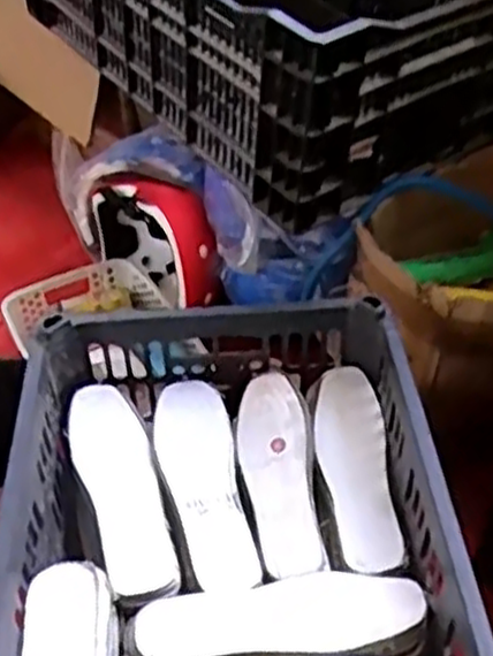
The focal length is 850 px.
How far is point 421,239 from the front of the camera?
996 mm

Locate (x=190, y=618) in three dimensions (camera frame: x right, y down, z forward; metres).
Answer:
(-0.044, 0.229, 0.678)

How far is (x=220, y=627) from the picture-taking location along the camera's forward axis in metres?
0.67

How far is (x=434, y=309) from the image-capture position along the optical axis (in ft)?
2.79

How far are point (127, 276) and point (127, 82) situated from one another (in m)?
0.28

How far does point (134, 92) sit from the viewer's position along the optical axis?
105.9cm

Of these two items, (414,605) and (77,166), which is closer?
(414,605)

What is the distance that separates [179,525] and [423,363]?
311mm

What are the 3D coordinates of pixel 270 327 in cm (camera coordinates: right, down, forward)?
(2.4, -0.1, 85.0)

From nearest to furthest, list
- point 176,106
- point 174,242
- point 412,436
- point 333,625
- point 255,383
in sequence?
point 333,625 → point 412,436 → point 255,383 → point 176,106 → point 174,242

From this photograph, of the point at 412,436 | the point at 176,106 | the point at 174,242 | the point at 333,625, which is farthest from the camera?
the point at 174,242

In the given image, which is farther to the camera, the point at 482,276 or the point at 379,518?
the point at 482,276

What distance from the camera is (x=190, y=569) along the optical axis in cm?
72.5

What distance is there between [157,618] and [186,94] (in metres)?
0.56

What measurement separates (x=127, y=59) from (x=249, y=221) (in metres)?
0.25

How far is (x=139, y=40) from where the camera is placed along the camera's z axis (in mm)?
985

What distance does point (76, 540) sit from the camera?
33.61 inches

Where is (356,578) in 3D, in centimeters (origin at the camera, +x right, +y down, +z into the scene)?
(9.0, 20.5, 70.2)

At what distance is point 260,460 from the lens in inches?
32.07

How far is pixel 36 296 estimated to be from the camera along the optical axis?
3.823 ft

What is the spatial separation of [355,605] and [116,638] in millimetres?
193

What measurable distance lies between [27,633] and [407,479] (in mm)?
334

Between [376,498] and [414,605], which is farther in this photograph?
[376,498]
